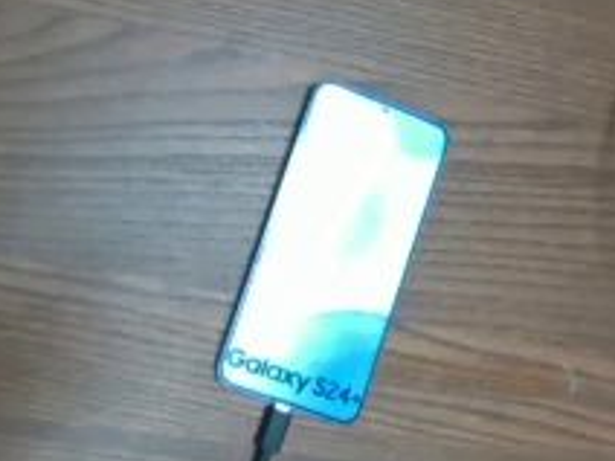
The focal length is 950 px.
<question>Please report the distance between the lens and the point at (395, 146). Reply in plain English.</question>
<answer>From where the picture was taken, the point at (395, 146) is about 47.8 cm away.</answer>
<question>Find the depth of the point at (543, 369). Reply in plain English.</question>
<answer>The z-distance from the camera to the point at (543, 369) is 50.9 cm.</answer>
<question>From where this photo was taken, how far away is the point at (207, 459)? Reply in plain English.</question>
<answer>The camera is separated from the point at (207, 459) by 45.6 cm.</answer>
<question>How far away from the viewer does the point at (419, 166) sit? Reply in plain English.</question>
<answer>The range from the camera to the point at (419, 166) is 48.1 cm.</answer>
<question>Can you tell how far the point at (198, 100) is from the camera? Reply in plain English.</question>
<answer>The camera is separated from the point at (198, 100) by 45.8 cm.</answer>
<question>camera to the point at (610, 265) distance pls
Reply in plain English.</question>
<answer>Measured from the camera, the point at (610, 265) is 52.1 cm away.</answer>
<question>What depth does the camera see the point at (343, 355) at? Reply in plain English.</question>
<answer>The distance from the camera to the point at (343, 355) is 46.8 cm.</answer>
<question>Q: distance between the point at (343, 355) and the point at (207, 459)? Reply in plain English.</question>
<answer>The vector from the point at (343, 355) to the point at (207, 459) has a length of 8.3 cm.</answer>
